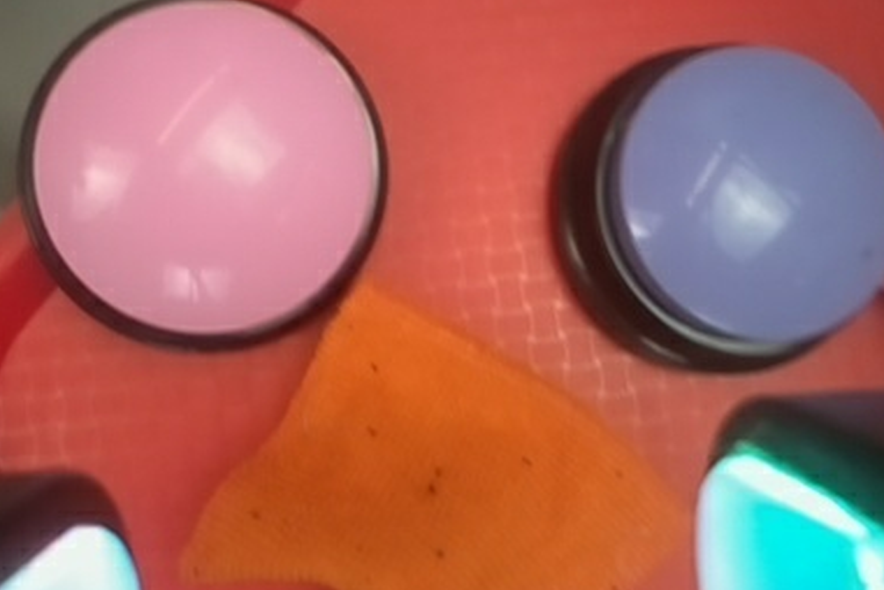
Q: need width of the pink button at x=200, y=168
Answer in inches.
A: About 3.1 in.
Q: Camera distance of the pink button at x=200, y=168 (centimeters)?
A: About 16.2 cm.
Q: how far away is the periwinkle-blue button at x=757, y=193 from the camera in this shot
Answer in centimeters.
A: About 17.5 cm.
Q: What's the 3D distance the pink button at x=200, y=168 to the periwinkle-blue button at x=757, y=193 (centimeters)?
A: About 12.5 cm.
